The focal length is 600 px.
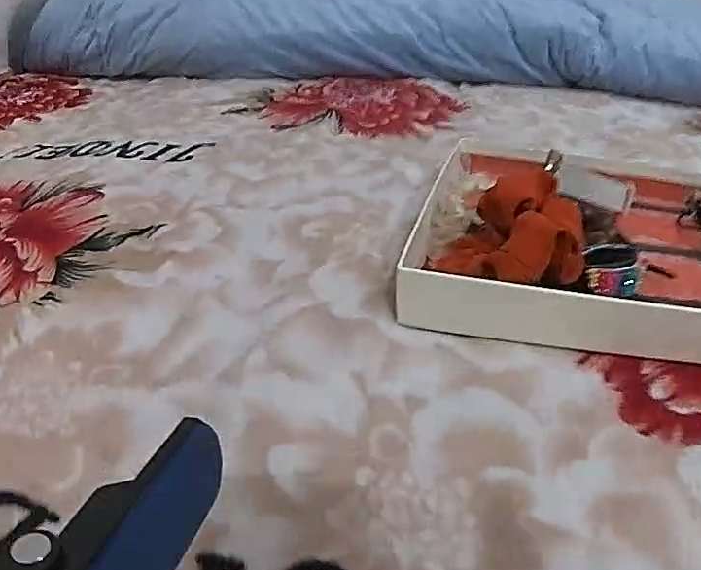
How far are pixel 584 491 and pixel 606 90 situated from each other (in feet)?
2.437

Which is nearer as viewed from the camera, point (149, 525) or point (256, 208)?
point (149, 525)

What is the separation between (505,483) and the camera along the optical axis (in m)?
0.231

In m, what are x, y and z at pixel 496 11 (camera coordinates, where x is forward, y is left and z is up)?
(0.792, -0.201, 0.399)

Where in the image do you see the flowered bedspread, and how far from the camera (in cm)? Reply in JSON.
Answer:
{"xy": [368, 463], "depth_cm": 24.3}

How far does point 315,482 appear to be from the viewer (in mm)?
234

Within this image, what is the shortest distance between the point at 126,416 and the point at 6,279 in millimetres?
177

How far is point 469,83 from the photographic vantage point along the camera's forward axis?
0.834 m

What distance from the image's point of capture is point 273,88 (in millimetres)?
821

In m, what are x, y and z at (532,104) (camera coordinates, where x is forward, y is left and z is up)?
(0.731, -0.232, 0.235)

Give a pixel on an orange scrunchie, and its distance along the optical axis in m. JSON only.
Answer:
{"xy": [523, 234], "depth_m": 0.300}

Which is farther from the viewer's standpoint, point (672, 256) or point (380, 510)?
point (672, 256)

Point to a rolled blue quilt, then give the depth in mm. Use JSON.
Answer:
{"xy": [543, 50], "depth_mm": 785}

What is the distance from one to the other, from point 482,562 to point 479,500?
0.100 feet

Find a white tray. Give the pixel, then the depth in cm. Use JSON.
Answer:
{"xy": [659, 332], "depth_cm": 27.5}

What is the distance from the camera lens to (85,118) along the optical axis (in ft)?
2.428

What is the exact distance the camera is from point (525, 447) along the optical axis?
0.808ft

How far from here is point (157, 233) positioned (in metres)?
0.424

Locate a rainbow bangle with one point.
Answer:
(615, 278)

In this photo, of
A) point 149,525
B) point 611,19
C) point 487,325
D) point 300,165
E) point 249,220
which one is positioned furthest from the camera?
point 611,19

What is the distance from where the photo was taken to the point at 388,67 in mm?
830

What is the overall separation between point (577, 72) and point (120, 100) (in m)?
0.669
